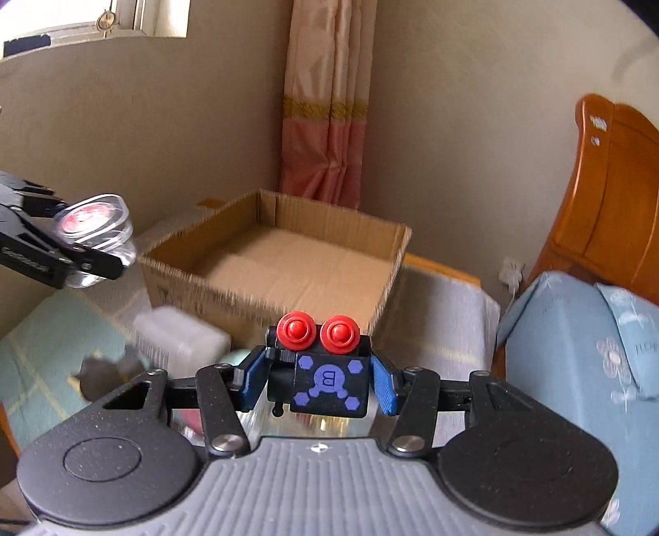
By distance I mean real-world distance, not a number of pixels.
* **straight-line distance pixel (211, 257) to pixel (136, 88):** 35 cm.
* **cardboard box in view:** Yes.
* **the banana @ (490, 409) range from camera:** Not in this picture.
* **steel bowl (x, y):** Not found.
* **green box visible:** No.
